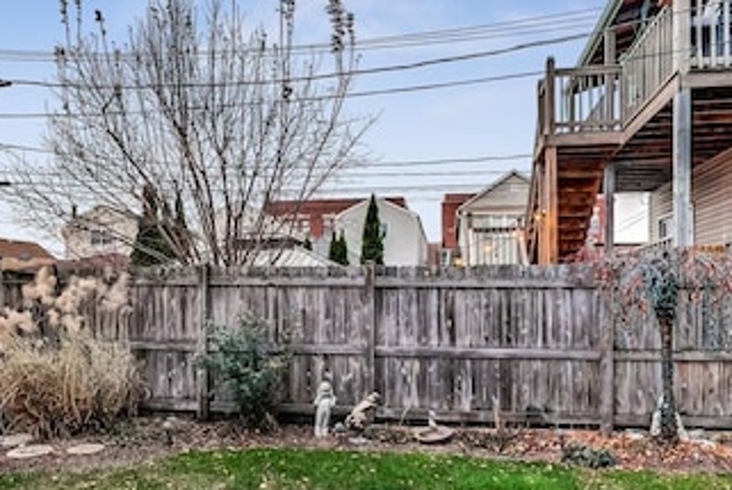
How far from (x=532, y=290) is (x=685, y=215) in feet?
8.73

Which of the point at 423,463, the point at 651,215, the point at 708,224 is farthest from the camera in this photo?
the point at 651,215

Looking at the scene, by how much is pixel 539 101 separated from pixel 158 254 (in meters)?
7.11

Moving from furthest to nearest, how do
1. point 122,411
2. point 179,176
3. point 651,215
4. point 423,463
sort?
point 651,215 > point 179,176 > point 122,411 > point 423,463

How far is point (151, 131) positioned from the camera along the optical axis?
9173 millimetres

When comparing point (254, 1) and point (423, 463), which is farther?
point (254, 1)

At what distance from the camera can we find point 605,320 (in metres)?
6.56

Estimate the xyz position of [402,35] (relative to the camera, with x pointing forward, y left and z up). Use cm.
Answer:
(1394, -79, 439)

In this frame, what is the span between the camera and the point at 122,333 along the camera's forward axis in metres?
7.65

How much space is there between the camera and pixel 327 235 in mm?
33299

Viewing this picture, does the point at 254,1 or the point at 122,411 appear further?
the point at 254,1

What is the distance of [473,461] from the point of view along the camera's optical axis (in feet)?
18.0

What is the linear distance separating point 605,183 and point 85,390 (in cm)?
926

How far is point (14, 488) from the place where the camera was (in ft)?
15.8

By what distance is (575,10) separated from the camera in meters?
13.5

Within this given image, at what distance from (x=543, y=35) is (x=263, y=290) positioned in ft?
31.3

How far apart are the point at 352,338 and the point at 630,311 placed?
298 cm

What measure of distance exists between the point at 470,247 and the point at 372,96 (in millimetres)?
19835

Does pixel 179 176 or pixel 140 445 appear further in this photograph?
pixel 179 176

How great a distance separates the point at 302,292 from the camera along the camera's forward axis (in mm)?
7297

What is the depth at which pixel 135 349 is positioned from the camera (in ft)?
24.9

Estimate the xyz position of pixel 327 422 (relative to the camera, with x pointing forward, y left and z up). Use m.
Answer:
(6.64, 0.40, -1.88)

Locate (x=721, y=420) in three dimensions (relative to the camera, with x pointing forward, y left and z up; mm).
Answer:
(6283, -3613, -1790)
